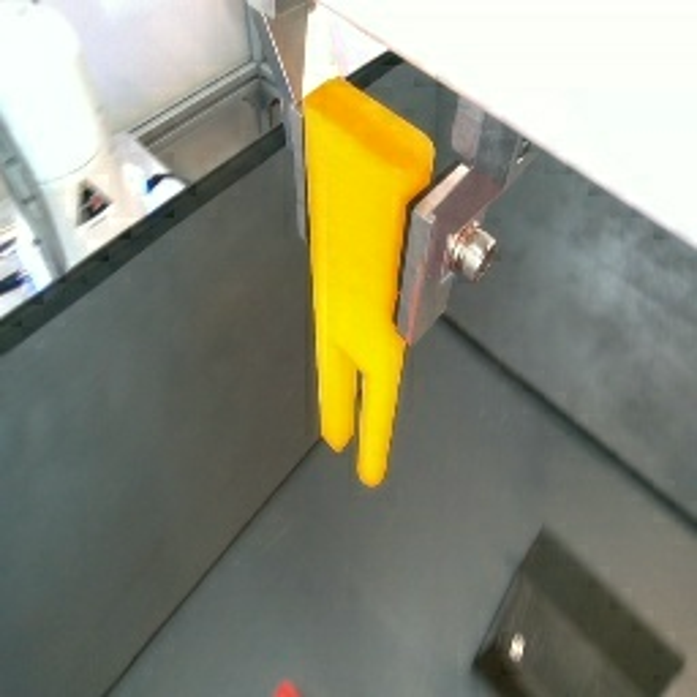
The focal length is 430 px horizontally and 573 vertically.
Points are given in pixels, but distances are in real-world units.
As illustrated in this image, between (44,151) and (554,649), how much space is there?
0.579 meters

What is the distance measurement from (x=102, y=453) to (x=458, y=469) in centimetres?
33.2

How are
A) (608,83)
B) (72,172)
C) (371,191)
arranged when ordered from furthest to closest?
1. (72,172)
2. (371,191)
3. (608,83)

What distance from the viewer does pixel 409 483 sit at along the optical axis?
43.6 centimetres

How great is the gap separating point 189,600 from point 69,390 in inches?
6.81

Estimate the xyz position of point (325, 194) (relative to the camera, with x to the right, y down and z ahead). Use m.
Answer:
(-0.005, -0.037, 0.133)

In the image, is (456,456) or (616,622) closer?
(616,622)

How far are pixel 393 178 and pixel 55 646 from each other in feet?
1.236

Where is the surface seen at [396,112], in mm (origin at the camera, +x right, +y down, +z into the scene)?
(65, -208, 495)

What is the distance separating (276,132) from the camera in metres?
0.448

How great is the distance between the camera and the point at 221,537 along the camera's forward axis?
396 millimetres

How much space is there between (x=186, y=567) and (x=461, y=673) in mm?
248

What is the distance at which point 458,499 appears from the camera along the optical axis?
1.405 ft

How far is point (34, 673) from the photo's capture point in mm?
318

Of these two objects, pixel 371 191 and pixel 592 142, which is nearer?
pixel 592 142

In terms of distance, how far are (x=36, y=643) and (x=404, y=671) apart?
0.944 feet

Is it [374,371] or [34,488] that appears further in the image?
[34,488]

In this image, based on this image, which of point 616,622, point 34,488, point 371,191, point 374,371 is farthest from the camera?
point 616,622

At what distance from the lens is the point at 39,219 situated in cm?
42.0

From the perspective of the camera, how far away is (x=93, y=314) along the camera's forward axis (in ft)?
1.108

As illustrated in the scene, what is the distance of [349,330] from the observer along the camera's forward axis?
6.47 inches

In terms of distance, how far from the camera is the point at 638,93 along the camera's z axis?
0.062 metres

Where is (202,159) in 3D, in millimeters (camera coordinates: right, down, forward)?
(-283, -297, 874)
